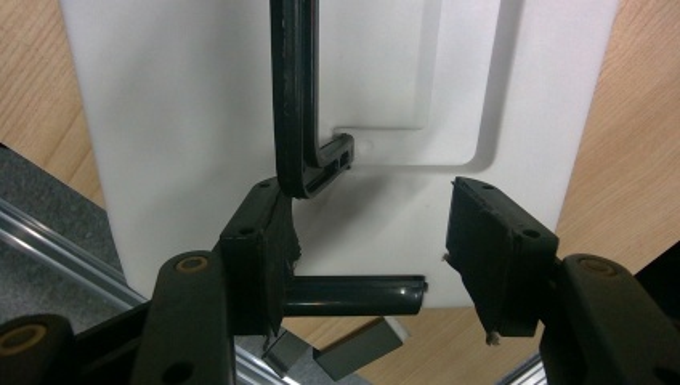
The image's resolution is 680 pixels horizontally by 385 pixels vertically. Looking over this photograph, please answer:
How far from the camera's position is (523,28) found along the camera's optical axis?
117mm

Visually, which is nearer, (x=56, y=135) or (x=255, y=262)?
(x=255, y=262)

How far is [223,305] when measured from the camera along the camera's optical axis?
6.0cm

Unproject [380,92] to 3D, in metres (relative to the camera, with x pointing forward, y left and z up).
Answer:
(0.124, -0.015, 0.036)

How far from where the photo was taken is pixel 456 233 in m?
0.098

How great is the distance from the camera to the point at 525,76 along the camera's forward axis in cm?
12.2

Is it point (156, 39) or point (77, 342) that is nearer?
point (77, 342)

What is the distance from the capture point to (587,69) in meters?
0.122

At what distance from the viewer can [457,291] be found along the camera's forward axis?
150 mm

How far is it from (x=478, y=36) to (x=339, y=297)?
112mm

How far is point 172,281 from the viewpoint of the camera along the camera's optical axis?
2.59 inches

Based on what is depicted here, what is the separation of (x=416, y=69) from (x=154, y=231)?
0.117 meters

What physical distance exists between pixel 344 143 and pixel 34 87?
125 millimetres

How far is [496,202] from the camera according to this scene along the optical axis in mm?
85

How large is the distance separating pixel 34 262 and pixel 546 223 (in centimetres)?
102.8

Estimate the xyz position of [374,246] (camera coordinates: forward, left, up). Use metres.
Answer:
(0.143, -0.015, -0.022)

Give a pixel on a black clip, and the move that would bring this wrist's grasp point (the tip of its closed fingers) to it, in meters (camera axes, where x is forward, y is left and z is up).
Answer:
(353,294), offset (0.032, 0.004, -0.036)

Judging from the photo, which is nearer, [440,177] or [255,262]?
[255,262]

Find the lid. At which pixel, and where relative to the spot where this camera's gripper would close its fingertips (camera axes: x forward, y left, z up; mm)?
[401, 72], offset (10, -12, 49)
